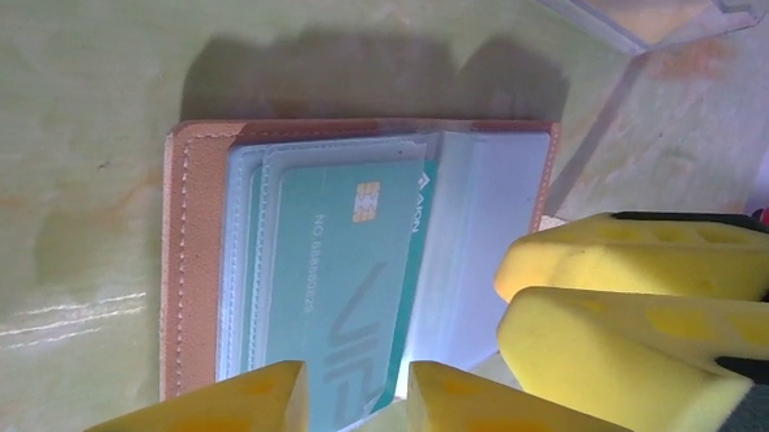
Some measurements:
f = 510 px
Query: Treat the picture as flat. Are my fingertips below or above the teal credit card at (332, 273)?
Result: In the picture, the fingertips are below the teal credit card at (332, 273).
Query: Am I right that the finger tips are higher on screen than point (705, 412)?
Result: Yes.
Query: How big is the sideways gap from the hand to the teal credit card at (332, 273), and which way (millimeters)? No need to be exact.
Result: Roughly 7 millimetres to the left for the teal credit card at (332, 273).
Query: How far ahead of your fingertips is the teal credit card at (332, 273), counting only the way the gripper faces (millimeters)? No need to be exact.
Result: 40 millimetres from the fingertips.
